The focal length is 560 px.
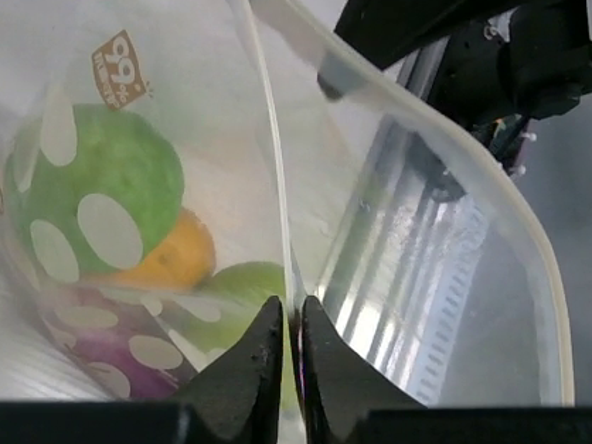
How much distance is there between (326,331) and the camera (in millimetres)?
116

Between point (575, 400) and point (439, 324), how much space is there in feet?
0.73

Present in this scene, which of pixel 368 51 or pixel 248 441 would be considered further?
pixel 368 51

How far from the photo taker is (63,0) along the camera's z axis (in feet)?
1.13

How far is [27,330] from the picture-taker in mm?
306

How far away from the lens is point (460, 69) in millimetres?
512

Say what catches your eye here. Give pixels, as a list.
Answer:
- eggplant (108, 345)
- zipper (274, 132)

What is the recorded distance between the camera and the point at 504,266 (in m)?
0.55

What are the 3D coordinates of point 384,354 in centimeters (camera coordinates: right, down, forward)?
(7.2, 10.8, 44.8)

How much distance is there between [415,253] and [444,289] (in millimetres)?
45

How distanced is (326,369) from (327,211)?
13.71 inches

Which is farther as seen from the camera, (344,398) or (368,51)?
(368,51)

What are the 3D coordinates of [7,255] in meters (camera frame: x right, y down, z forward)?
(-0.156, 0.018, 0.297)

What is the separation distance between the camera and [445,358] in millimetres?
485

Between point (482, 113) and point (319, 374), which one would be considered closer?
point (319, 374)

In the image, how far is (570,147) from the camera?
2.126 feet

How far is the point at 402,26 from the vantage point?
6.12 inches

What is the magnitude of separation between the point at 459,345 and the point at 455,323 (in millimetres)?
21
